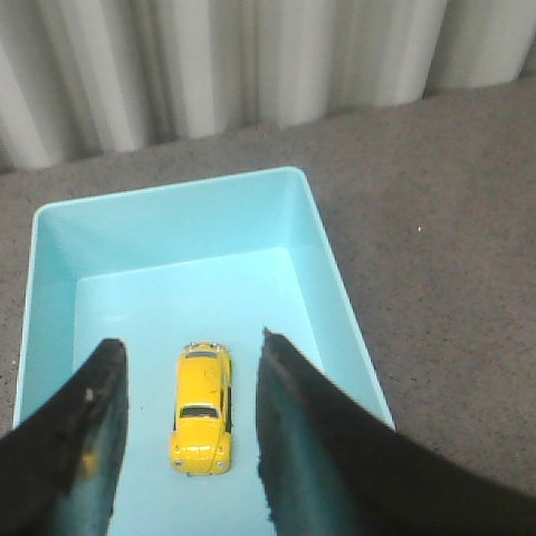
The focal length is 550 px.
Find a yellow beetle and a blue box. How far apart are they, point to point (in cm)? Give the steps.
Yellow beetle: pixel (200, 449), depth ~ 40.7 cm
Blue box: pixel (160, 268), depth ~ 53.3 cm
Gap in the image plane ~ 13.3 cm
Depth gap = 53.3 - 40.7 = 12.6 cm
Straight-line distance = sqrt(gap in the image plane**2 + depth gap**2) = sqrt(13.3**2 + 12.6**2) = 18.3 cm
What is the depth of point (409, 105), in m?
0.656
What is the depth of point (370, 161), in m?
0.607
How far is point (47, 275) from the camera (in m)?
0.453
